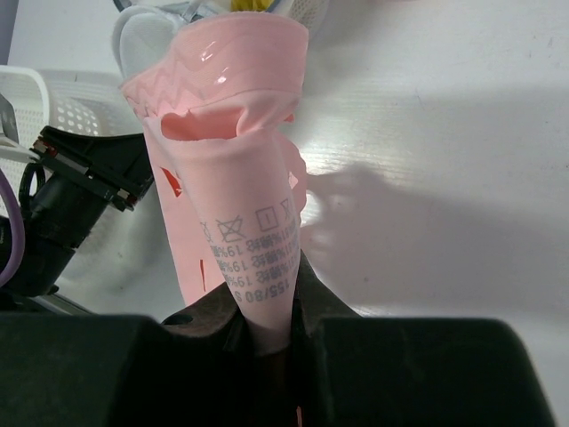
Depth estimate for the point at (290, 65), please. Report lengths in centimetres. 8.1
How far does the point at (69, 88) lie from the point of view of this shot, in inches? 20.2
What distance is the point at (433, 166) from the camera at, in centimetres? 27.1
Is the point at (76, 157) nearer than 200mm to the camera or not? No.
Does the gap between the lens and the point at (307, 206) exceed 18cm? Yes.
